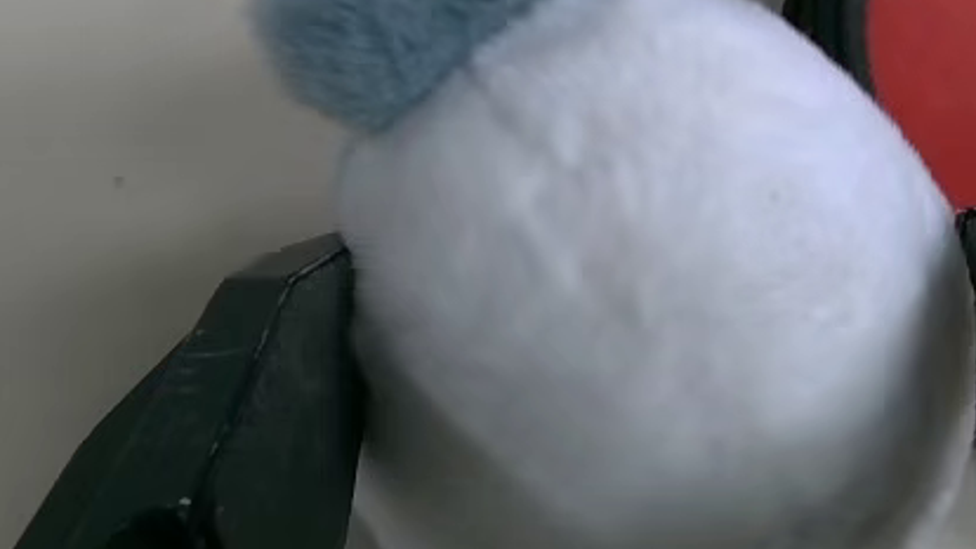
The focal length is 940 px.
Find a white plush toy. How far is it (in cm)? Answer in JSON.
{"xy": [654, 283], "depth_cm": 7.8}
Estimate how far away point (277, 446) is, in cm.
6.9
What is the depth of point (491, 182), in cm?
8.1
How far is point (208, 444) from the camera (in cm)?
6.2
